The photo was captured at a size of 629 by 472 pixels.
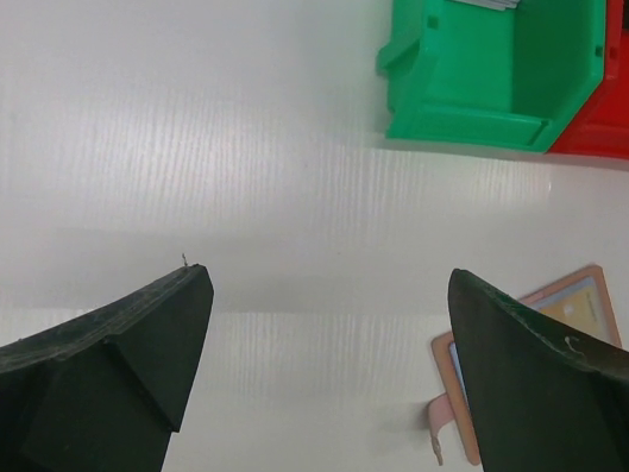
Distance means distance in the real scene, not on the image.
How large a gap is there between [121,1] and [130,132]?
7.9 cm

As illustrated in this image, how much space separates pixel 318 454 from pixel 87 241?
206 mm

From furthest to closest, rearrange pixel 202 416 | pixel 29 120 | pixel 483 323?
pixel 202 416 > pixel 29 120 > pixel 483 323

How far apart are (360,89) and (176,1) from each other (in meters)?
0.129

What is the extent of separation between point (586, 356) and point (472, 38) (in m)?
0.310

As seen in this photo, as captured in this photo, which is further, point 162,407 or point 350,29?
point 350,29

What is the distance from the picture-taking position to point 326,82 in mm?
311

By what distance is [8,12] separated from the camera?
27.1 cm

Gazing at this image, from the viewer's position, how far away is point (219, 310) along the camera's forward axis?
1.000 feet

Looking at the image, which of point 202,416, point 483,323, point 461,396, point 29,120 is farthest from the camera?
point 461,396

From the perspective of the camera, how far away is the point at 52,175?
0.920 ft

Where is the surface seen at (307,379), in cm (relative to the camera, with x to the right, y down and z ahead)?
(-0.5, 9.8, 31.9)

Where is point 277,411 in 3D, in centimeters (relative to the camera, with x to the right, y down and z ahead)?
(-2.4, 11.8, 31.6)

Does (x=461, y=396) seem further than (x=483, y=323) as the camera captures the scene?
Yes

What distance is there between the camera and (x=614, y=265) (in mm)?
370

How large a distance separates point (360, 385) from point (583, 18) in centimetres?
28.1

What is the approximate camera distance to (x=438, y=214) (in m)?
0.334

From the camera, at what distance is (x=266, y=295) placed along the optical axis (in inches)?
12.23

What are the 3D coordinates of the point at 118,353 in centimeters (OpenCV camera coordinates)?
(-3.8, 2.3, 9.2)

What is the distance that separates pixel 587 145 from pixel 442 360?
18.7 cm

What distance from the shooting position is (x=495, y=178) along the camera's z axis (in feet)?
1.123

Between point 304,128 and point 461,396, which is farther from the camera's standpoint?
point 461,396

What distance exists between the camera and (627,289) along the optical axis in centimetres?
37.4
